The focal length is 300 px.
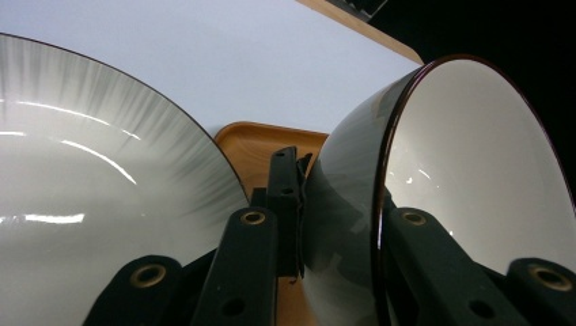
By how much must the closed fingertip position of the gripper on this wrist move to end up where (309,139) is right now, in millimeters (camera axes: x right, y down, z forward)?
(7, -27, 128)

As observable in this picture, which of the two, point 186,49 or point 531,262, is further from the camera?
point 186,49

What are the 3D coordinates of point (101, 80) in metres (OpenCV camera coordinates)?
(-0.089, -0.039, 0.140)

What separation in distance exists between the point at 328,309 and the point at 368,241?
2.6 cm

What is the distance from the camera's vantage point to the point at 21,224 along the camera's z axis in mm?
115

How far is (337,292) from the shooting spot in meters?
0.078

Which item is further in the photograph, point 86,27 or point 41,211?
point 86,27

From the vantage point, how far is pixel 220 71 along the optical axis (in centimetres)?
23.2

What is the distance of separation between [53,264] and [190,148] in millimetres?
74

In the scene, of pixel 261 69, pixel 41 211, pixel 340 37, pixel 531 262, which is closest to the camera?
pixel 531 262

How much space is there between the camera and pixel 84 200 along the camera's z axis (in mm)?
131

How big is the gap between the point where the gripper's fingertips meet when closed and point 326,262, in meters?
0.038

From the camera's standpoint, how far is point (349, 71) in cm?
37.3

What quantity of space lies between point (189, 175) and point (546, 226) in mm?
203

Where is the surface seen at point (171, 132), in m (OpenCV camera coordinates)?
(-0.060, -0.016, 0.153)

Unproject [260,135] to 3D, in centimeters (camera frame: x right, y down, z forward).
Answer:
(-2.0, -2.0, 21.3)

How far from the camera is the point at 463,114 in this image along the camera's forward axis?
0.542 ft

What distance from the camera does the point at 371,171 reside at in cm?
7.8

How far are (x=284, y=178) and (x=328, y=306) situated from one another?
0.039 m

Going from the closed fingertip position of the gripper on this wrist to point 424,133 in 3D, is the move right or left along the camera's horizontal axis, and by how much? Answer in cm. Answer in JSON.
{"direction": "right", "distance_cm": 7.2}

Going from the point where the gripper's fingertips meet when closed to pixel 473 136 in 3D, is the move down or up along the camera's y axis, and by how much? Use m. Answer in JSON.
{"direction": "up", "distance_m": 0.023}

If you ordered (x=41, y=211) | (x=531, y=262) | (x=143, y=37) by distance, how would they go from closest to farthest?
(x=531, y=262) < (x=41, y=211) < (x=143, y=37)

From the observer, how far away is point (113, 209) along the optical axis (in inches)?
5.34

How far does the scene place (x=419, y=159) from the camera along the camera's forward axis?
184mm

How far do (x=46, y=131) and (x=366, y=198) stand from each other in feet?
0.469

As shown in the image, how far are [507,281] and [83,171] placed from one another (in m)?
0.160
